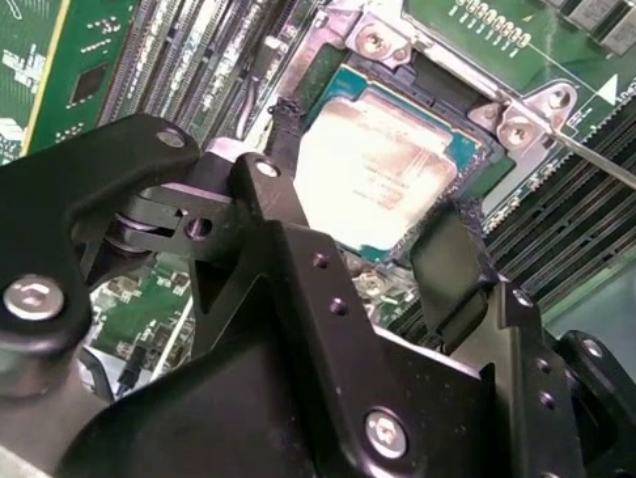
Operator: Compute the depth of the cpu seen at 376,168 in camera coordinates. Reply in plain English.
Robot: It's roughly 14.6 cm from the lens.
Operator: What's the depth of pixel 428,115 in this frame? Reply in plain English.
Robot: Roughly 13.7 cm.
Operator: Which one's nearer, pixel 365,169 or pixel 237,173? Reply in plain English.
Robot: Pixel 237,173 is closer to the camera.
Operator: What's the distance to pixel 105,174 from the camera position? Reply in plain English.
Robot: Close to 8.5 cm.
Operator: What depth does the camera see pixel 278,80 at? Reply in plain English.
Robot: Roughly 13.9 cm.
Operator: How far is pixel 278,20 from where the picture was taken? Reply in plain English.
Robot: The depth is 12.9 cm.
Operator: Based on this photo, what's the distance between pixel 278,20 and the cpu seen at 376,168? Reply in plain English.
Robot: Close to 4.7 cm.
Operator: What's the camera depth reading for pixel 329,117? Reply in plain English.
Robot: I'd estimate 13.8 cm.
